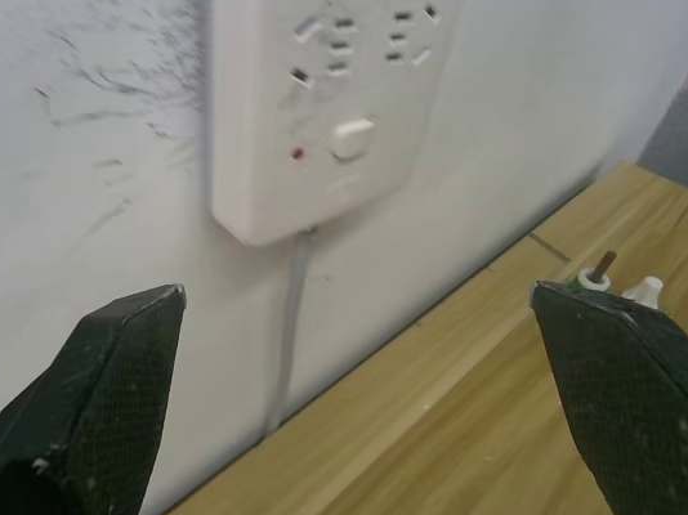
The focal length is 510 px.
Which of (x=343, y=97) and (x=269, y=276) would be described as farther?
(x=269, y=276)

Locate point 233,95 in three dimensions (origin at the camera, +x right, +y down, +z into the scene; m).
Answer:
(-0.029, -0.042, 0.132)

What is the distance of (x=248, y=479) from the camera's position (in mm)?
285

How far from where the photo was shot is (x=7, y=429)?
59mm

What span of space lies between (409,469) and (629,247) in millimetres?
298

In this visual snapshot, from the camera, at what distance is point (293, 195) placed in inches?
6.28

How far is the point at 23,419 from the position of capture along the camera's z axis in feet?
0.20

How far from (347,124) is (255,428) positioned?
20.4 centimetres

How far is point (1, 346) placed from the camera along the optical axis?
0.476 ft

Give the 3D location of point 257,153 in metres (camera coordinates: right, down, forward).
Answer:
(-0.024, -0.029, 0.140)

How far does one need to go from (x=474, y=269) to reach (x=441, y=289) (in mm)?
48

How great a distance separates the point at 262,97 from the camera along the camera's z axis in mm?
130

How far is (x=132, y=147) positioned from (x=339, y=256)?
0.13m

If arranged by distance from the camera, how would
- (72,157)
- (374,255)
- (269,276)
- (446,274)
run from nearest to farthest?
(72,157) < (269,276) < (374,255) < (446,274)

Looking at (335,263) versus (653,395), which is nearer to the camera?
(653,395)

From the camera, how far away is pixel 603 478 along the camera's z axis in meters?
0.08

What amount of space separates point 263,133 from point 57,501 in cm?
10.1

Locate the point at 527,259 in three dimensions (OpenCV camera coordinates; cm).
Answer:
(15.4, 0.1, 44.2)

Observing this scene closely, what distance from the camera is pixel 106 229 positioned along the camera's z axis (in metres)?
0.15

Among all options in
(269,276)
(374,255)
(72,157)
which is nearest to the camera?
(72,157)

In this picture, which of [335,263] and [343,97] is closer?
[343,97]

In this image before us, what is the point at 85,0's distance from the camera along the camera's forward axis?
113mm

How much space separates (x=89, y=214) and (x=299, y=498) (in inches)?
8.03
